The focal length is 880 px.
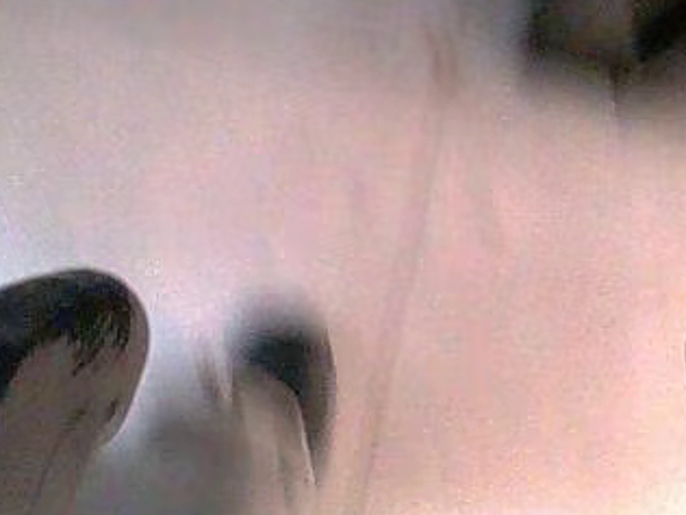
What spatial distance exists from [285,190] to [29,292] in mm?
529

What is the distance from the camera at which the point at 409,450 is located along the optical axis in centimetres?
62.4

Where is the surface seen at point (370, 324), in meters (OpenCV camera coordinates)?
(0.018, 0.046, 0.618)

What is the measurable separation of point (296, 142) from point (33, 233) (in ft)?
0.64

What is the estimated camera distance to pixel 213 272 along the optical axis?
2.013 feet

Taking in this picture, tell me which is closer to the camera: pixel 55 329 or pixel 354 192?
pixel 55 329

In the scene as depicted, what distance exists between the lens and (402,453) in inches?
24.57

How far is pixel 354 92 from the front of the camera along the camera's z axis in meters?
0.61

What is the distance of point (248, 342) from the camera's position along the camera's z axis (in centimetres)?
61.5

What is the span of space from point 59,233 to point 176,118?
0.11 m

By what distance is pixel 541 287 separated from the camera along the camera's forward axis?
62.4 centimetres

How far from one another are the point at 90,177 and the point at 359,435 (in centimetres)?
26.0

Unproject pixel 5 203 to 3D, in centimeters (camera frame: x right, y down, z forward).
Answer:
(-23.6, -3.8, 61.4)

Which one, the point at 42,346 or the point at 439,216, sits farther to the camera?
the point at 439,216

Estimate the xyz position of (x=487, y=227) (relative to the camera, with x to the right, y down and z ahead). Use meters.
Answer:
(0.102, -0.022, 0.621)

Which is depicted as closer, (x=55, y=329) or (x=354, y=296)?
(x=55, y=329)

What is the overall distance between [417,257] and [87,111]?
0.25m

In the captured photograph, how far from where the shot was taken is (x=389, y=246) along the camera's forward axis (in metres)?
0.62

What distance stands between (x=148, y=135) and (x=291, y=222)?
0.384 feet

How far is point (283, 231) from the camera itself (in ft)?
2.01

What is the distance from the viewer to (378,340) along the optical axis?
0.62 metres
